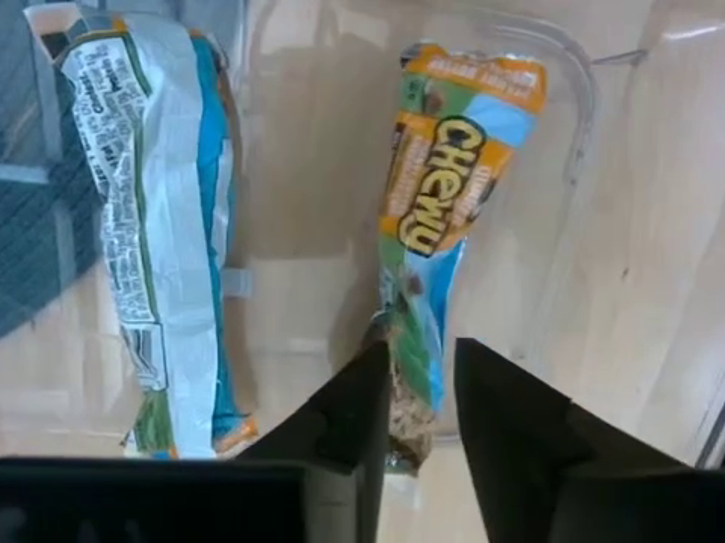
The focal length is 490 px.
Operator: Let me know the depth of the orange-and-blue Chewy bar near column 444, row 211. Roughly is fine.
Robot: 10cm from the camera.
Operator: What distance is there between point column 561, row 162 and the orange-and-blue Chewy bar near column 444, row 211? Roughly is fine.
Robot: Just about 7cm.
Operator: Which of point column 561, row 162 and point column 382, row 385 is at the front, depth-wise?
Robot: point column 382, row 385
Operator: Tell me how far it is between point column 124, row 513 and point column 18, row 24. Roughly is fine.
Robot: My estimate is 13cm.
Operator: How far into the scene is point column 124, row 513, counting from the camera? Roughly is fine.
Robot: The depth is 4cm.
